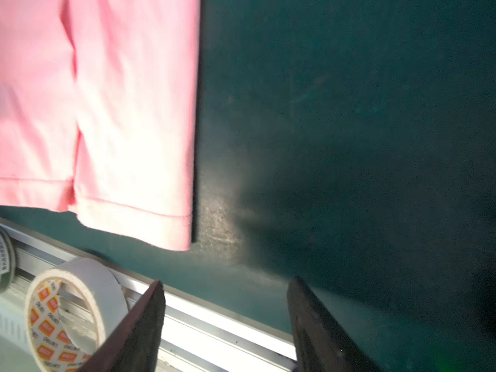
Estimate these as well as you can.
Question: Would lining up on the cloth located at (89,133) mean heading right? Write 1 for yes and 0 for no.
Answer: 0

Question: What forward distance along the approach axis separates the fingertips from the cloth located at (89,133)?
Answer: That'd be 3.8 in.

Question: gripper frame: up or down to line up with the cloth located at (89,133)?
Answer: It's up in the gripper's frame.

